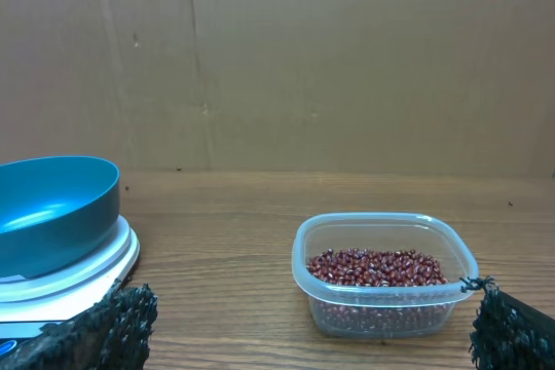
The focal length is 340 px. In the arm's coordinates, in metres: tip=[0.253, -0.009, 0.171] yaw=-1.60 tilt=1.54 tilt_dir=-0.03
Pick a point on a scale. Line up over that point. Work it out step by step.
Scale: pixel (35, 302)
Where the gripper would land: below the image
Error right in the image: about -0.250 m
Error up in the image: about 0.147 m
Image right, in the arm's axes = (cos(yaw), sin(yaw)) = (cos(-1.60), sin(-1.60)) = (-0.029, -1.000)
Image up, in the arm's axes = (-sin(yaw), cos(yaw)) = (1.000, -0.029)
Move = error right * image right + error up * image up = -0.250 * (-0.029, -1.000) + 0.147 * (1.000, -0.029) = (0.154, 0.246) m
Goal = tip + move = (0.253, -0.009) + (0.154, 0.246) = (0.407, 0.237) m
Length of the move = sqrt(0.154^2 + 0.246^2) = 0.290 m
Lined up to begin with (within 0.02 m)? 0.290 >= 0.02, so no
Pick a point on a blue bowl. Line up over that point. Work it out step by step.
Blue bowl: pixel (56, 191)
Where the gripper would land: below the image
Error right in the image: about -0.313 m
Error up in the image: about 0.277 m
Image right, in the arm's axes = (cos(yaw), sin(yaw)) = (cos(-1.60), sin(-1.60)) = (-0.029, -1.000)
Image up, in the arm's axes = (-sin(yaw), cos(yaw)) = (1.000, -0.029)
Move = error right * image right + error up * image up = -0.313 * (-0.029, -1.000) + 0.277 * (1.000, -0.029) = (0.286, 0.305) m
Goal = tip + move = (0.253, -0.009) + (0.286, 0.305) = (0.539, 0.296) m
Length of the move = sqrt(0.286^2 + 0.305^2) = 0.418 m
Lined up to begin with (within 0.02 m)? 0.418 >= 0.02, so no
